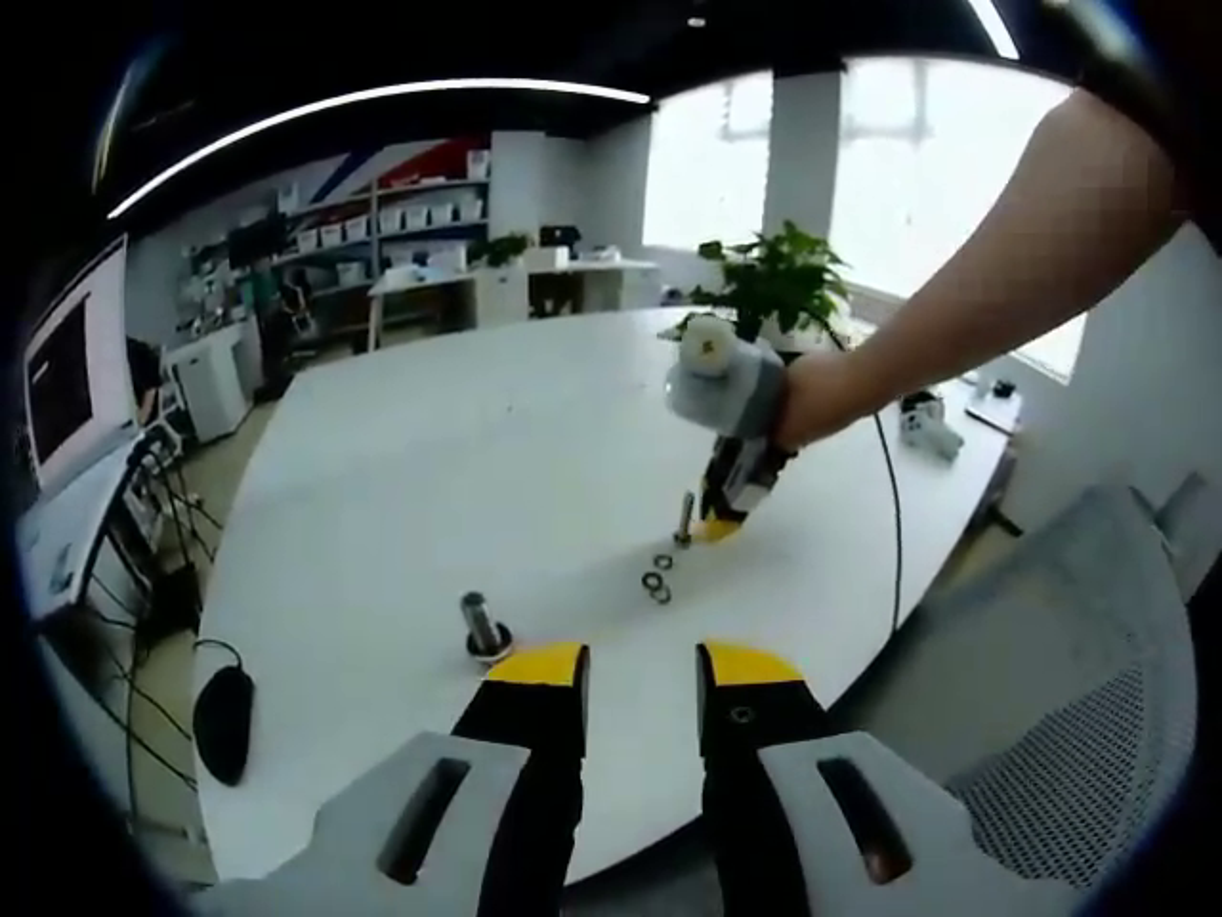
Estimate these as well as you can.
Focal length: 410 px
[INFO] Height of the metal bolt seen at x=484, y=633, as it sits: 6.7 centimetres
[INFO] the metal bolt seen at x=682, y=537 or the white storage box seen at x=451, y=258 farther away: the white storage box
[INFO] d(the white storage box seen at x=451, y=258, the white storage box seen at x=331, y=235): 257.7 centimetres
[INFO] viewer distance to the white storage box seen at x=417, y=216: 373.5 centimetres
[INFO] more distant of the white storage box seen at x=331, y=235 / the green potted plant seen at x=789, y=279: the white storage box
